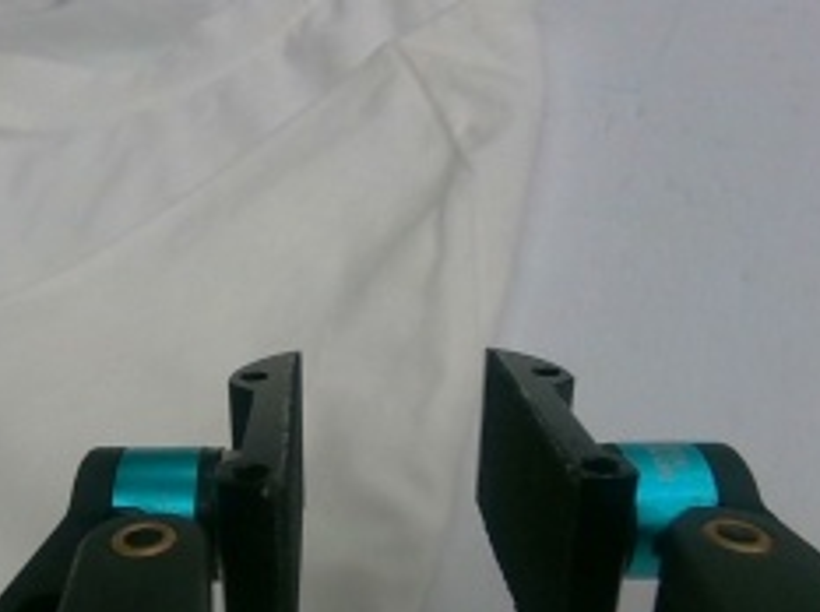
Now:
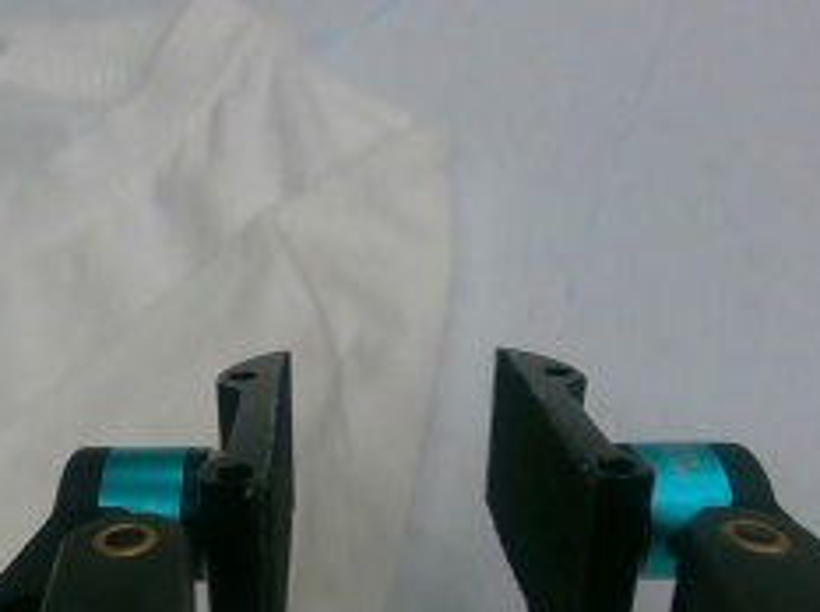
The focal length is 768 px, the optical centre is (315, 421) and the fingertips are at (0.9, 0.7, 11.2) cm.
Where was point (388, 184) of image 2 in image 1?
[487, 24]
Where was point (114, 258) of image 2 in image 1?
[249, 98]
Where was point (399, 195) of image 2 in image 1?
[497, 30]
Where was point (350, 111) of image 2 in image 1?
out of view
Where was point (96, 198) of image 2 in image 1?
[236, 54]
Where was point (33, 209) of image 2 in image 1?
[179, 66]
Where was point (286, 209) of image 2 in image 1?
[406, 38]
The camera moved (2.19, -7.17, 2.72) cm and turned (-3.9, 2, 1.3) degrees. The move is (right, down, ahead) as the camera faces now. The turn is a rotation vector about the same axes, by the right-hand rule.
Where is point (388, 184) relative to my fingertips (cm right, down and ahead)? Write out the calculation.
In image 1: (487, 24)
Lens distortion: small
With the camera's turn undone = (487, 24) rotated by (3.9, -2, -1.3) degrees = (455, -45)
Disparity in y = -45 - 184 = -229 px
Pixels from centre = -45 - 421 = -466 px
Depth = (focal length · move down - pixels from centre · move ahead) / disparity = (768 · (-7.17) - (-466) · 2.72) / (-229) = (-5506.56 - (-1267.52)) / (-229) = -4239.04 / (-229) = 18.5 cm
Right of the camera = (x - centre x) · depth / focal length = (388 - 315) · 18.5 / 768 = 1.8 cm
Down from the camera = (y - centre y) · depth / focal length = (184 - 421) · 18.5 / 768 = -5.7 cm
From the fingertips = (right, down, depth) - fingertips = (1.8, -5.7, 18.5) - (0.9, 0.7, 11.2) = (0.9, -6.4, 7.3) cm
Would closing now pinch that exact spot? no
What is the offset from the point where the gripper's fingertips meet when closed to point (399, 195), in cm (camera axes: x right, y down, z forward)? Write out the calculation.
In image 1: (497, 30)
Lens distortion: small
With the camera's turn undone = (497, 30) rotated by (3.9, -2, -1.3) degrees = (466, -39)
Disparity in y = -39 - 195 = -234 px
Pixels from centre = -39 - 421 = -460 px
Depth = (focal length · move down - pixels from centre · move ahead) / disparity = (768 · (-7.17) - (-460) · 2.72) / (-234) = (-5506.56 - (-1251.2)) / (-234) = -4255.36 / (-234) = 18.2 cm
Right of the camera = (x - centre x) · depth / focal length = (399 - 315) · 18.2 / 768 = 2.0 cm
Down from the camera = (y - centre y) · depth / focal length = (195 - 421) · 18.2 / 768 = -5.4 cm
From the fingertips = (right, down, depth) - fingertips = (2.0, -5.4, 18.2) - (0.9, 0.7, 11.2) = (1.1, -6.1, 7.0) cm
Would closing now pinch that exact spot? no
